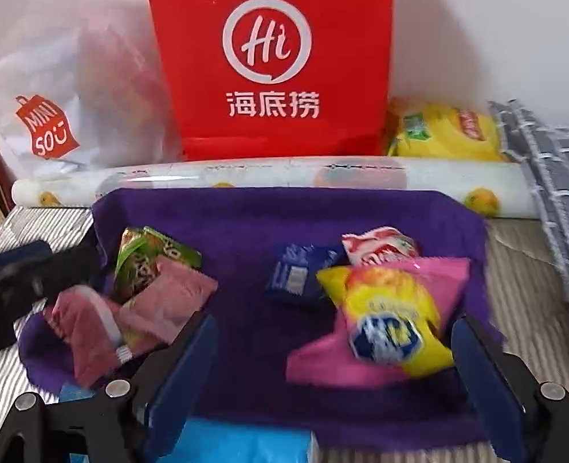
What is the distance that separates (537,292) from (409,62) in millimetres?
299

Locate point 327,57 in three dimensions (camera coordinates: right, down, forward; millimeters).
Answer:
(34, -154, 285)

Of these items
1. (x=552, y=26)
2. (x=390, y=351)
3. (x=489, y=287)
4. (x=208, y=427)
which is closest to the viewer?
(x=208, y=427)

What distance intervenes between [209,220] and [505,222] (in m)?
0.29

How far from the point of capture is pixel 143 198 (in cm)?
33.9

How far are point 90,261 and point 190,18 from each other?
248 millimetres

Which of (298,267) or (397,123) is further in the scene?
(397,123)

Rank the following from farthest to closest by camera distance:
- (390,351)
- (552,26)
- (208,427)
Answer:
(552,26), (390,351), (208,427)

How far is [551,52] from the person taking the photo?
0.31m

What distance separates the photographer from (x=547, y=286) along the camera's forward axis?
0.25 metres

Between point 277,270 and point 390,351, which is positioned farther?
point 277,270

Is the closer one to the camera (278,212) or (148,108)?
(278,212)

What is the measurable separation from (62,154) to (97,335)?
0.27 metres

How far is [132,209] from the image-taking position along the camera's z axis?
0.34 m

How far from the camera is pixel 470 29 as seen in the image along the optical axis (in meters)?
0.32

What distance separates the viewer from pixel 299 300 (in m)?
0.26

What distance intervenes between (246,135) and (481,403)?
337mm

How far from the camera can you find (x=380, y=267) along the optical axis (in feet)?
0.70

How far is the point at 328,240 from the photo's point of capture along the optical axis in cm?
30.4

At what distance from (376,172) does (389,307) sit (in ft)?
0.53

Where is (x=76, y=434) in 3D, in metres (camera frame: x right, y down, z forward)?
(-0.050, 0.046, 0.062)

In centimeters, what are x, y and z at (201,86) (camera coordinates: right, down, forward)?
(-8.8, -14.5, 33.3)

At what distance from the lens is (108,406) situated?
69 mm
